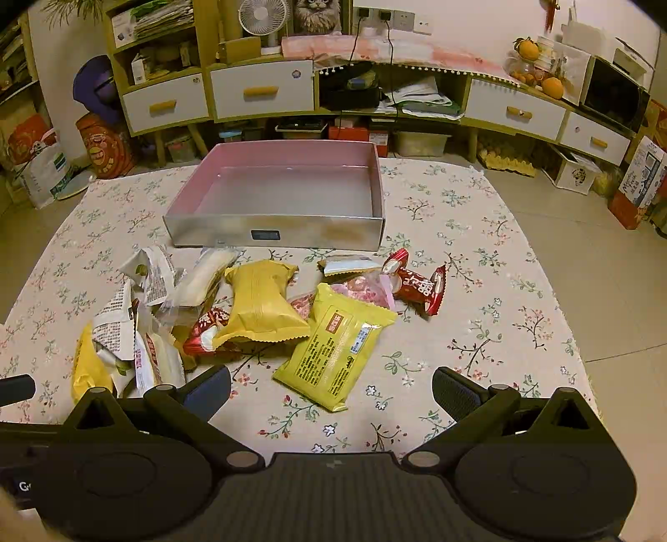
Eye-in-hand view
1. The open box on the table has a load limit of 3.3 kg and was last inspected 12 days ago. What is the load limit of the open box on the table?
Its load limit is 3.3 kg.
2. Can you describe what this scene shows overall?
A cloth-covered round table holds an open, empty box and a pile of assorted packets, with black gripper parts in the foreground. Behind it is a lived-in room with a long row of drawers, open shelves, a fan, a microwave and various stored items.
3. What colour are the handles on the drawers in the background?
The drawer handles are yellow.
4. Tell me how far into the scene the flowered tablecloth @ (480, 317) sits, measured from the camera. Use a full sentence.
The distance between the lens and the flowered tablecloth @ (480, 317) is 11.1 inches.
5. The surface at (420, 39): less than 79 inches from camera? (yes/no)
yes
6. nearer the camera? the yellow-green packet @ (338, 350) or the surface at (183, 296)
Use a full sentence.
Comparing the yellow-green packet @ (338, 350) with the surface at (183, 296), the nearer to the camera is the yellow-green packet @ (338, 350).
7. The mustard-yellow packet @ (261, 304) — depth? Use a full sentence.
In this image, the depth of the mustard-yellow packet @ (261, 304) is roughly 8.7 inches.
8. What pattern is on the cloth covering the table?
It has a pattern of small flowers with leafy sprigs.
